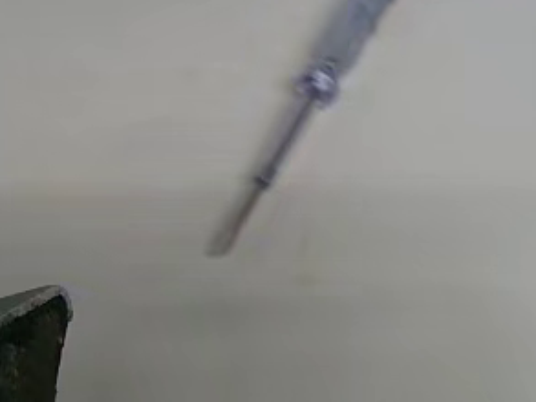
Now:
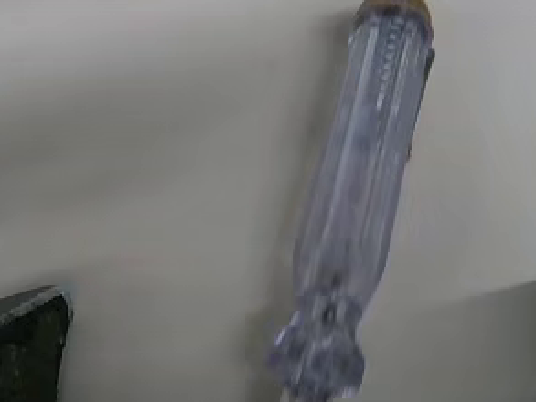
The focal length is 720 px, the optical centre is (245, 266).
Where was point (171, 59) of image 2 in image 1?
out of view
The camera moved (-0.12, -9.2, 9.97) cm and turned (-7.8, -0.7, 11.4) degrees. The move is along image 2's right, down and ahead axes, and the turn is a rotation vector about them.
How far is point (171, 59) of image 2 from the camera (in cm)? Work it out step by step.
In image 1: out of view, so can't triangulate
Depth by eye ≈ 11.7 cm
